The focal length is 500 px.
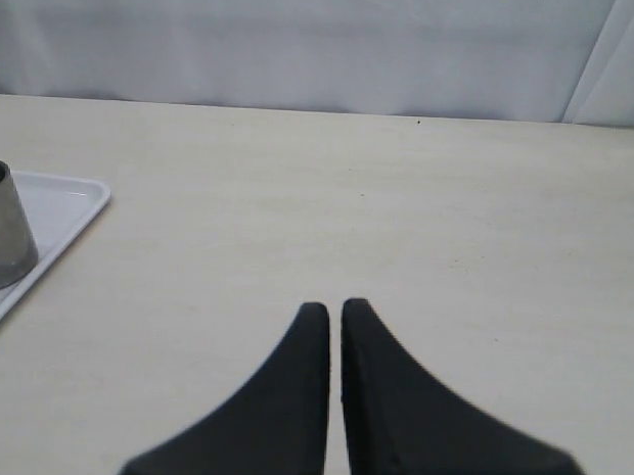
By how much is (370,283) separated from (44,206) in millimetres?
323

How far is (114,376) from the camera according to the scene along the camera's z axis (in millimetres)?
342

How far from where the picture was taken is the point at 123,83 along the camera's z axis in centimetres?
71.4

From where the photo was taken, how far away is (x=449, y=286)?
1.406ft

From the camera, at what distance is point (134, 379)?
0.341 metres

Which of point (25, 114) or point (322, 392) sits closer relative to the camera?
point (322, 392)

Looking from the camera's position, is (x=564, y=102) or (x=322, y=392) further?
(x=564, y=102)

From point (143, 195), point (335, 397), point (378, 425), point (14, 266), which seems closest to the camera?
point (378, 425)

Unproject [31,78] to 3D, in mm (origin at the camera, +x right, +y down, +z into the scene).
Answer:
(-409, -228, 719)

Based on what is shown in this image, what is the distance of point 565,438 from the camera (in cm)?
32.3

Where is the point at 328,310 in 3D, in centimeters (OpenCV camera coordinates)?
(0.9, 5.7, 40.0)

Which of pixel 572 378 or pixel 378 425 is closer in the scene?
pixel 378 425

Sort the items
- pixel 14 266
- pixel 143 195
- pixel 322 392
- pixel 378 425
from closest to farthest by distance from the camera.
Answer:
pixel 378 425 → pixel 322 392 → pixel 14 266 → pixel 143 195

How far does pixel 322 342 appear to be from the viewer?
0.096 meters

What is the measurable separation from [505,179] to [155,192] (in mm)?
388

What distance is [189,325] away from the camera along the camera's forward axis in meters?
0.380

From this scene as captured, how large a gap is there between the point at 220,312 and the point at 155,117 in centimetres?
37.4

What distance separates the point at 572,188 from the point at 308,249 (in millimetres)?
323

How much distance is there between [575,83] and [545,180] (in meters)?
0.180

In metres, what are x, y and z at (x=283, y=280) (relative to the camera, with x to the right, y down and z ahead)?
(-0.028, 0.036, 0.424)

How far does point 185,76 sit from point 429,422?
70.7 centimetres

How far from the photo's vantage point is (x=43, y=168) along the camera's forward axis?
0.543 m

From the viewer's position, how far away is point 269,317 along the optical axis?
1.283ft
